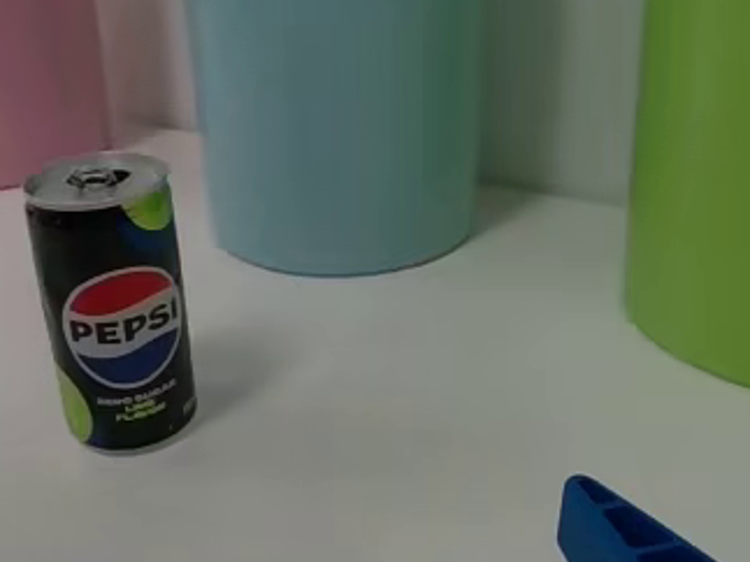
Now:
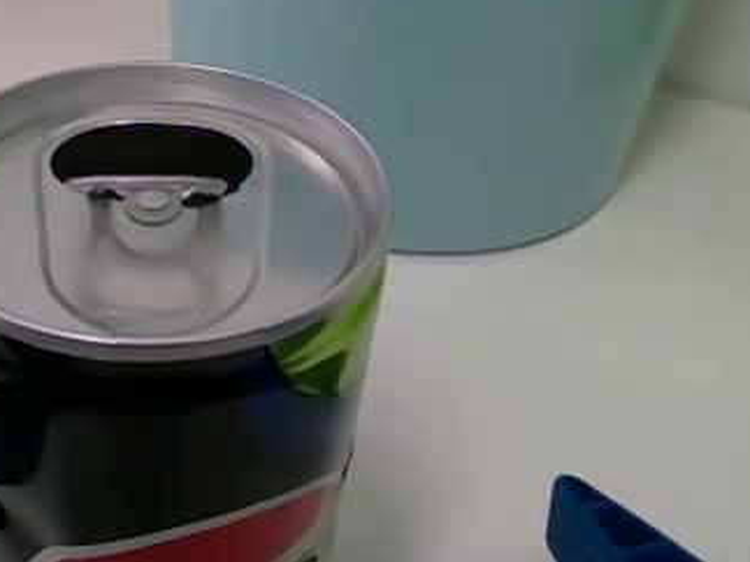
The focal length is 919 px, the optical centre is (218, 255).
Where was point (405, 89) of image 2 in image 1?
[295, 184]
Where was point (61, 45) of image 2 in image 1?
hidden
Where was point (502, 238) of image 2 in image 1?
[368, 267]
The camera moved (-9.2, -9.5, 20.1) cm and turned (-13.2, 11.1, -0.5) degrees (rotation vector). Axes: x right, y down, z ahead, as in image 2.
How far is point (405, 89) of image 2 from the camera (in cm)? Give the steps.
Match in image 1: (295, 184)
Lens distortion: small
Without the rotation = (295, 184) rotated by (13.2, -11.1, 0.5) degrees = (117, -38)
Disparity in x = 117 - 405 = -288 px
Pixels from centre = 117 - 218 = -101 px
Depth = (focal length × move right - pixels from centre × move ahead) / disparity = (919 × (-9.2) - (-101) × 20.1) / (-288) = (-8454.8 - (-2030.1)) / (-288) = -6424.7 / (-288) = 22.3 cm
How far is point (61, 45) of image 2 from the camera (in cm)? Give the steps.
Match in image 1: hidden, so can't triangulate
Depth ≈ 34.9 cm
